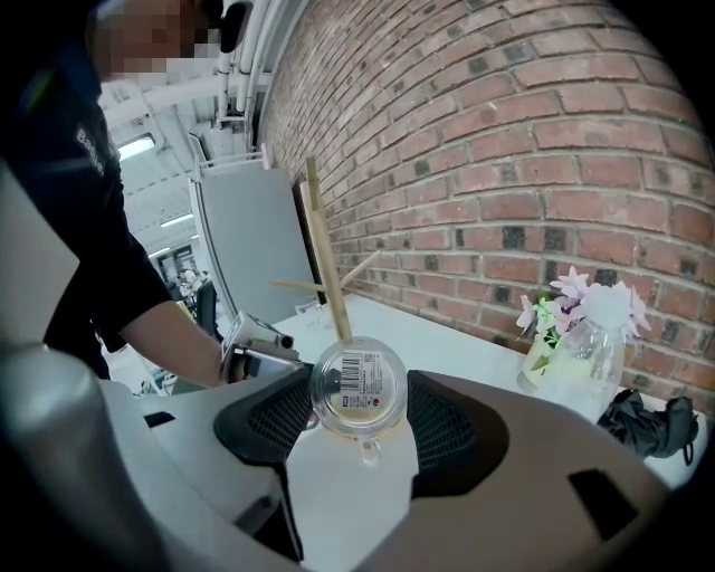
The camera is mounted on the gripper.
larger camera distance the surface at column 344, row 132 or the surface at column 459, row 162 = surface at column 344, row 132
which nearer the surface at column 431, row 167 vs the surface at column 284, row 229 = surface at column 431, row 167
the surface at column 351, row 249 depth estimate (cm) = 71.4
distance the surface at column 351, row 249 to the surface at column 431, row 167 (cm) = 45.6
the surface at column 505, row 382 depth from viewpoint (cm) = 22.1
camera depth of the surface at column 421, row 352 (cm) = 36.2
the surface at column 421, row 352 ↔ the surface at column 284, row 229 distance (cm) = 92.7
